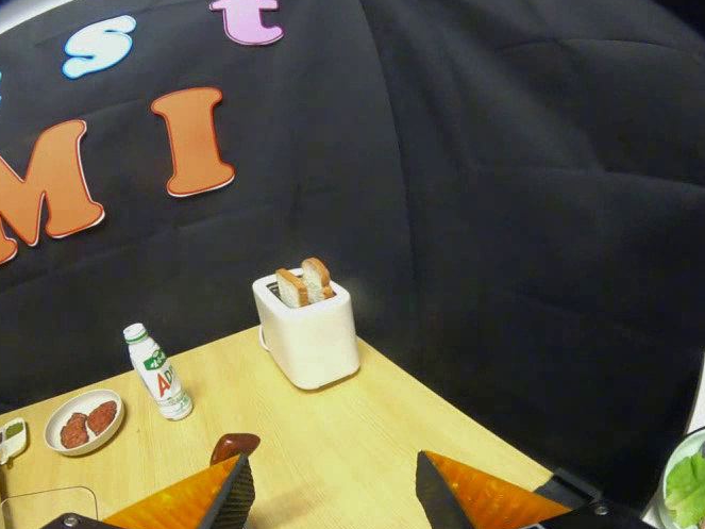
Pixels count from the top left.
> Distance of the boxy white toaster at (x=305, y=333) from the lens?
0.477m
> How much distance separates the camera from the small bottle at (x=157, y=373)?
0.442m
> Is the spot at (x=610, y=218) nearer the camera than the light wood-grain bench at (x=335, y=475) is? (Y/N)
N
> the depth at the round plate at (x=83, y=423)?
0.429m
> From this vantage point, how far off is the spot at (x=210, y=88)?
0.664m
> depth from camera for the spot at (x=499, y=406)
0.819m
